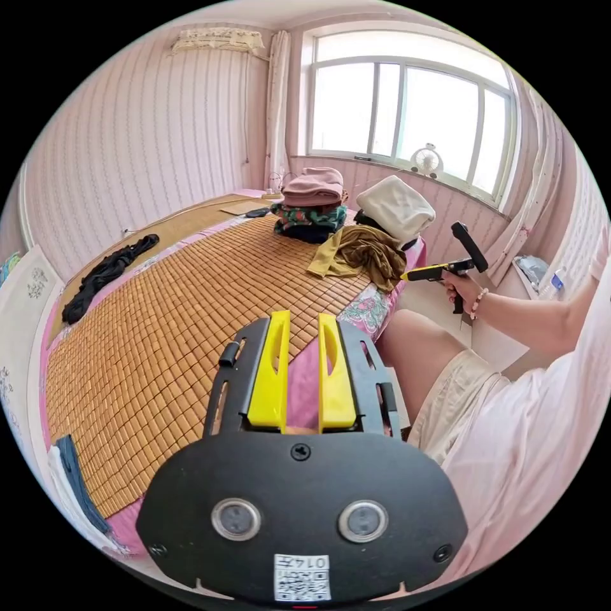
Measured from the camera, the mat at x=179, y=331 is 41.1 cm away.
Between the spot at pixel x=386, y=296 and the spot at pixel x=370, y=156, the one more in the foreground is the spot at pixel x=386, y=296.
Looking through the camera, the spot at pixel x=396, y=191 is about 62.6 cm away.
The spot at pixel x=156, y=368 sits 33.0 cm from the camera.
Of the spot at pixel x=231, y=193 and the spot at pixel x=149, y=324, the one farther from the camera is the spot at pixel x=231, y=193.
